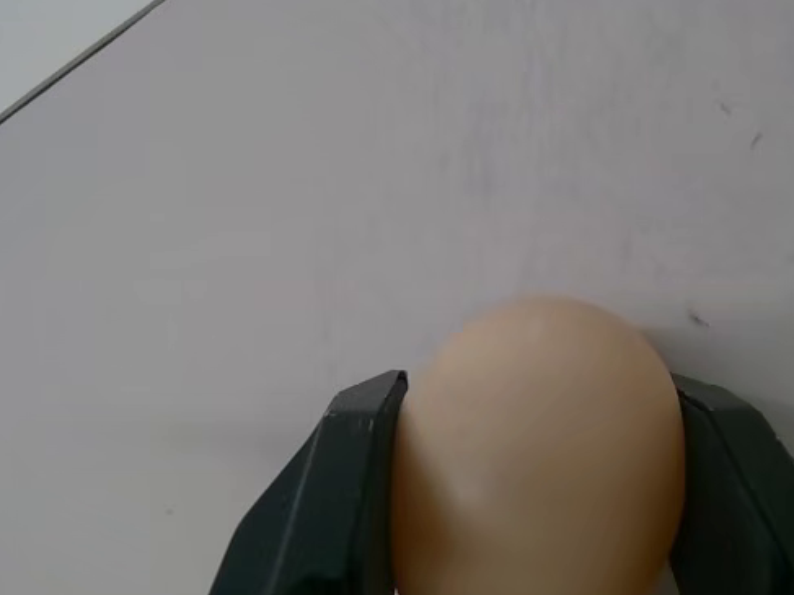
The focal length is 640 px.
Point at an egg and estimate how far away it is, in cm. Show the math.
Position in the image: (533, 476)
Edge pixels: (393, 485), (683, 485)
Size in the image = 683 - 393 = 290 px
Actual size ≈ 3.6 cm
Depth = focal length × actual size / size in the image = 640 × 3.6 / 290 = 7.9 cm
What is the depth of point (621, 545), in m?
0.074
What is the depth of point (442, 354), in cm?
8.8
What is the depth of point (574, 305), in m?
0.092
